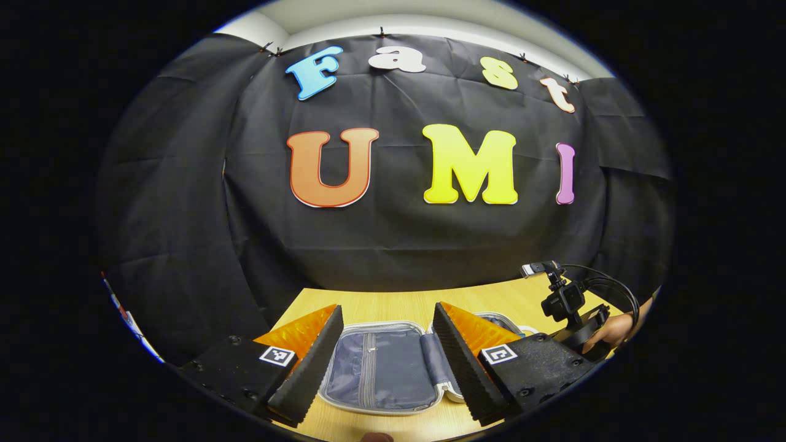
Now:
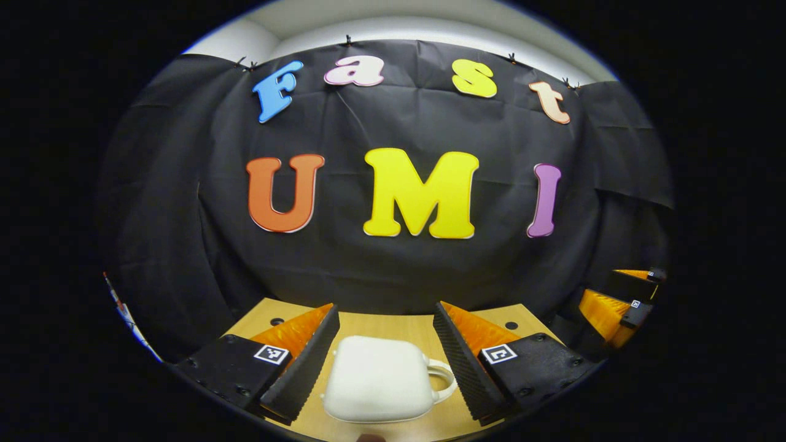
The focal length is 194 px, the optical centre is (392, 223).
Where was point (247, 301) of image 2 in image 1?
[279, 297]
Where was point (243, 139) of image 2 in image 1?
[279, 116]
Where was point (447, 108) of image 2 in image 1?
[483, 96]
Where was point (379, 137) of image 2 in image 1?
[432, 115]
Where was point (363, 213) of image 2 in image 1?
[421, 183]
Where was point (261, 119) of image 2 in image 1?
[301, 97]
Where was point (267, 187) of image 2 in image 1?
[314, 160]
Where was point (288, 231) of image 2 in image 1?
[341, 205]
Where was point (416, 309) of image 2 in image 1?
[470, 279]
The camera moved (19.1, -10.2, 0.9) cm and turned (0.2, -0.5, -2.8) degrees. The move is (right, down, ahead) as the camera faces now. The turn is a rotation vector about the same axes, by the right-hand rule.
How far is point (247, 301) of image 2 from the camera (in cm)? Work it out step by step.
Match in image 1: (279, 297)
Lens distortion: too large to triangulate
Depth by eye ≈ 61.8 cm
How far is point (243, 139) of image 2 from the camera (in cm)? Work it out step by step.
Match in image 1: (279, 116)
Lens distortion: too large to triangulate
Depth by eye ≈ 52.6 cm
